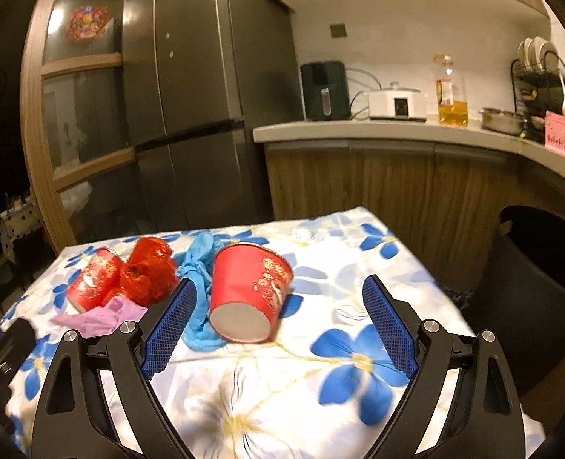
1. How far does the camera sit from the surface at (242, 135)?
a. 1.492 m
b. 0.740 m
b
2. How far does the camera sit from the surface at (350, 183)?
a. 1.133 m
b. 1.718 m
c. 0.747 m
c
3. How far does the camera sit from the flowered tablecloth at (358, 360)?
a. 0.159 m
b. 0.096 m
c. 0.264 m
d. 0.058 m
a
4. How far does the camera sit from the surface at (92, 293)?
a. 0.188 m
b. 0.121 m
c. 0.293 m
a
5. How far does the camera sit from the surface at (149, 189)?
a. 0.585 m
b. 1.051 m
b
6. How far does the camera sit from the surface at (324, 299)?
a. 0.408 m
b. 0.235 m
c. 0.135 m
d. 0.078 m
b
